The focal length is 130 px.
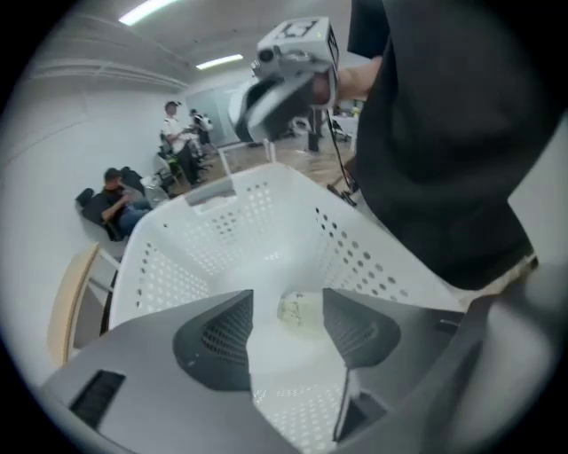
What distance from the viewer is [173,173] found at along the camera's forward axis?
9.182ft

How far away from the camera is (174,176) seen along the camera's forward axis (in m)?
2.66

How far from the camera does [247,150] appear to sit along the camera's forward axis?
111.03 inches

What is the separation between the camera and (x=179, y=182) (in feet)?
9.10

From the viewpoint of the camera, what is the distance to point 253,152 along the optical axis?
109.44 inches

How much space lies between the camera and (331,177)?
2.14 metres
